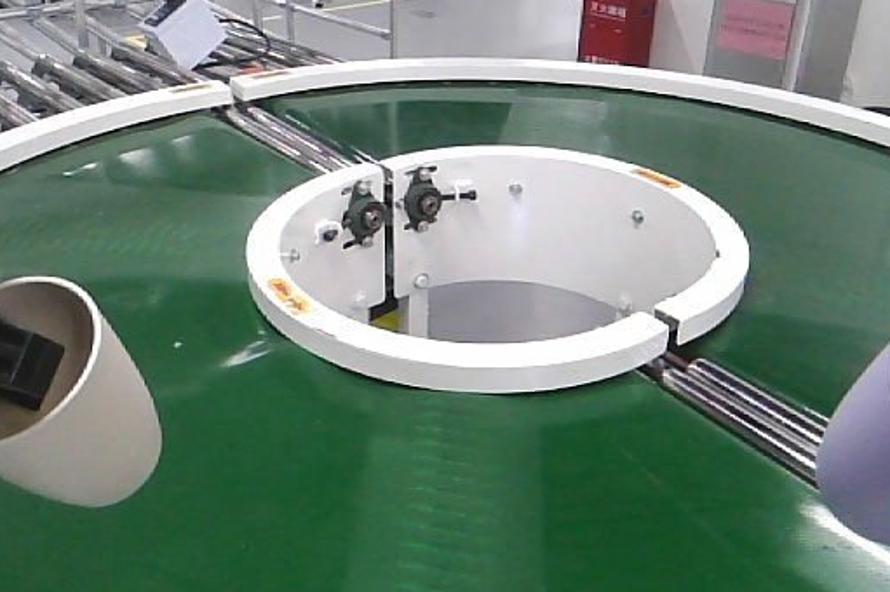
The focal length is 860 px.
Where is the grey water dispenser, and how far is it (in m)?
(789, 16), 3.320 m
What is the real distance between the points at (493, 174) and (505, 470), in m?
0.681
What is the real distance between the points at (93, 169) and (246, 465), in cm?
81.4
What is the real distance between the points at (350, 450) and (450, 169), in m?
0.652
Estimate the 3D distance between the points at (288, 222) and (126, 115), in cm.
59.4
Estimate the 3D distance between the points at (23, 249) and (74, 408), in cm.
90.1
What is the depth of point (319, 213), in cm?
122.0
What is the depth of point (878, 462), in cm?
32.7
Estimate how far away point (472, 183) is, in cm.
136.3
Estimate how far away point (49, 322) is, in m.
0.394
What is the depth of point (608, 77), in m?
1.772
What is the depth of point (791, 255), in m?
1.134
